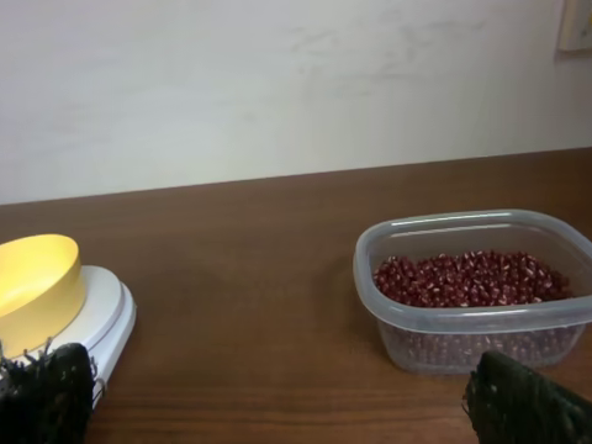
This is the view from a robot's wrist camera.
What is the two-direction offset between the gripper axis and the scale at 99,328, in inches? 5.9 in left and 5.5 in down
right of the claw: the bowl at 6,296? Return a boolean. false
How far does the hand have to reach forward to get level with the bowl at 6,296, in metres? 0.219 m
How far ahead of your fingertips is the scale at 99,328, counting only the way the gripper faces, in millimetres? 181 mm
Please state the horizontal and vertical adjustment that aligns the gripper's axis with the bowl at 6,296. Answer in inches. 9.8 in left and 5.3 in down
